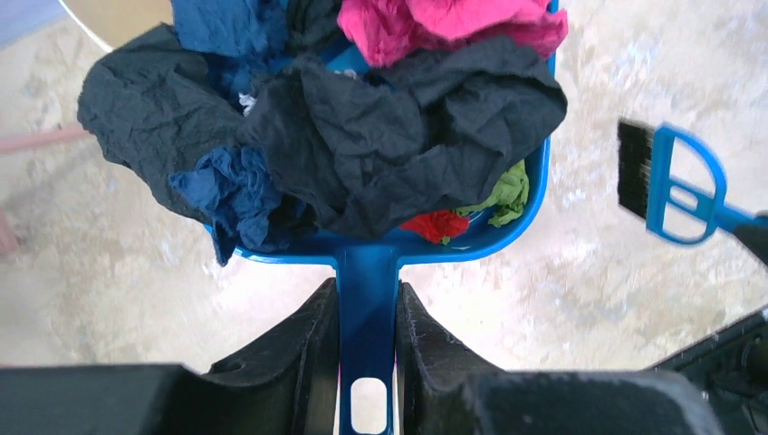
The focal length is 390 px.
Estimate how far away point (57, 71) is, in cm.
46.0
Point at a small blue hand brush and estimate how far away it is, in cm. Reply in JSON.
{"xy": [647, 142], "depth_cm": 27.6}
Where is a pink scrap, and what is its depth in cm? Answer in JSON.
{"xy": [390, 27], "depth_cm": 10.2}
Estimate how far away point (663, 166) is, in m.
0.276
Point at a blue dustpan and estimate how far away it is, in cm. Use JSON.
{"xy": [366, 262], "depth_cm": 13.0}
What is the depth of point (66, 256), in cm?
45.9
